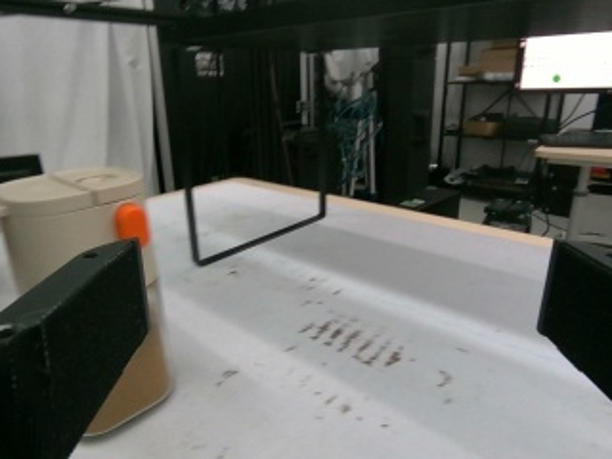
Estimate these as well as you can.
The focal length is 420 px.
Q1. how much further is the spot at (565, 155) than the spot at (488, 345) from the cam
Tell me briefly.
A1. I'd say 0.89 meters.

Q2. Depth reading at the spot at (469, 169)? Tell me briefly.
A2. 3.21 meters or so.

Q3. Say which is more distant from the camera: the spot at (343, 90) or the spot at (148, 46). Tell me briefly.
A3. I think the spot at (343, 90).

